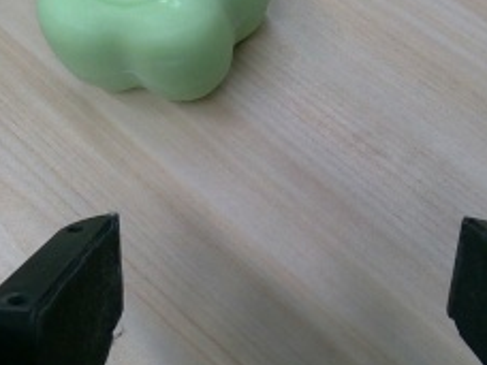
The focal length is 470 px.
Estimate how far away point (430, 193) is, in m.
0.14
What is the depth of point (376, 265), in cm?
13.5
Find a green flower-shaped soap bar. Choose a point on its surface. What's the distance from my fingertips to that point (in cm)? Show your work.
Where the fingertips would meet: pixel (277, 233), depth ≈ 11.2 cm
Green flower-shaped soap bar: pixel (148, 11), depth ≈ 11.4 cm
Ahead = object depth − fingertip depth = 11.4 − 11.2 = 0.2 cm
Right of the fingertips ≈ -3.2 cm
Down from the fingertips ≈ -5.5 cm
Total distance = √(ahead² + right² + down²) = √(0.2² + (-3.2)² + (-5.5)²) = 6.4 cm
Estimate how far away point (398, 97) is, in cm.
14.5
